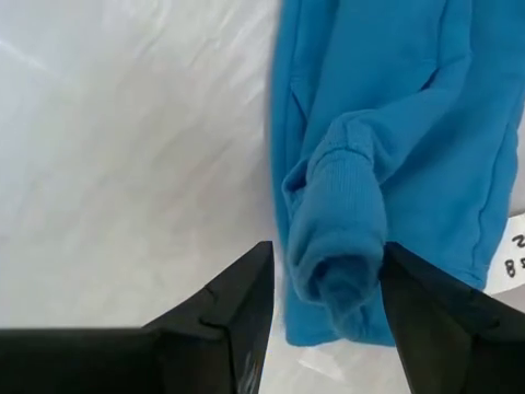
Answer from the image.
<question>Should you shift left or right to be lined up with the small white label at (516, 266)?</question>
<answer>right</answer>
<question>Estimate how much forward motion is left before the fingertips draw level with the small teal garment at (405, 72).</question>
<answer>around 7.4 cm</answer>
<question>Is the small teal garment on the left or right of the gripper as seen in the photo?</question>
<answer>right</answer>
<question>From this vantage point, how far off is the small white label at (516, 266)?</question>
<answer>around 18.7 cm</answer>
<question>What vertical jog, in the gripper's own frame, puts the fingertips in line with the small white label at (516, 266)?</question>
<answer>down 4.4 cm</answer>
